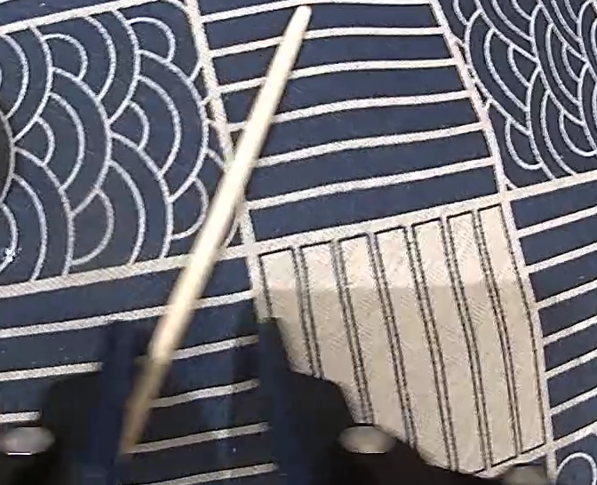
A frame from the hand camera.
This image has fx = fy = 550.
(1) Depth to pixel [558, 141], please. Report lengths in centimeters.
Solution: 15.6 cm
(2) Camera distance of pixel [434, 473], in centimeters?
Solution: 7.7 cm
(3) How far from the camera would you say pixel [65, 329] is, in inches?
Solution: 4.8 in
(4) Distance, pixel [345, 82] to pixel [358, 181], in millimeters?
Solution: 28 mm
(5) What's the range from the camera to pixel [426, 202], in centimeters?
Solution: 14.4 cm
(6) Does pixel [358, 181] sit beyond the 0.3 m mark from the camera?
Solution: No
